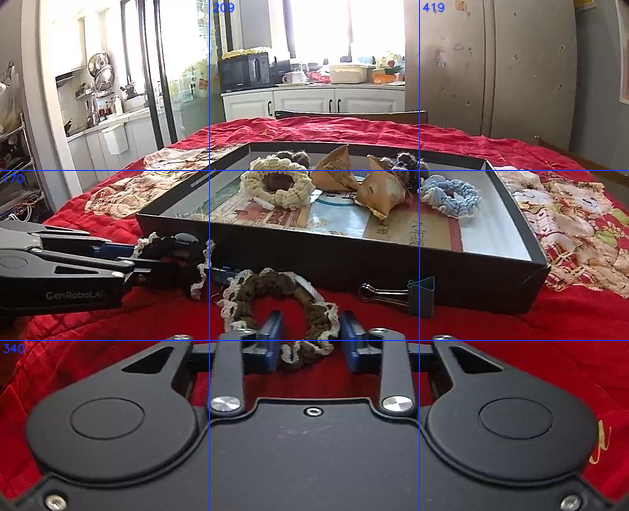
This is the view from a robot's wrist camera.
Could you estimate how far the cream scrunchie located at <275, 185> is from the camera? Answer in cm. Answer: 29.8 centimetres.
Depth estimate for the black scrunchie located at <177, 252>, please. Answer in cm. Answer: 19.3 centimetres.
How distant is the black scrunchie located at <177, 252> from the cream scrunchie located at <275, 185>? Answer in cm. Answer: 13.8 centimetres.
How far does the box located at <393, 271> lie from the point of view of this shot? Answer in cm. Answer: 17.1 centimetres.
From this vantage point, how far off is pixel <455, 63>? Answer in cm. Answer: 105.0 centimetres.
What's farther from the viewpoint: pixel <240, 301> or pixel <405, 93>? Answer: Pixel <405, 93>.
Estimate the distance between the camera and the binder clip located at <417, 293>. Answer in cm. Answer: 16.2 centimetres.
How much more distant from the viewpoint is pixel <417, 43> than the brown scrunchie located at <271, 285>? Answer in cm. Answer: 88.1 centimetres.
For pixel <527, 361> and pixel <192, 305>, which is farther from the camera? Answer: Pixel <192, 305>.
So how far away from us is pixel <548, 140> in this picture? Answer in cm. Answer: 102.4 centimetres.
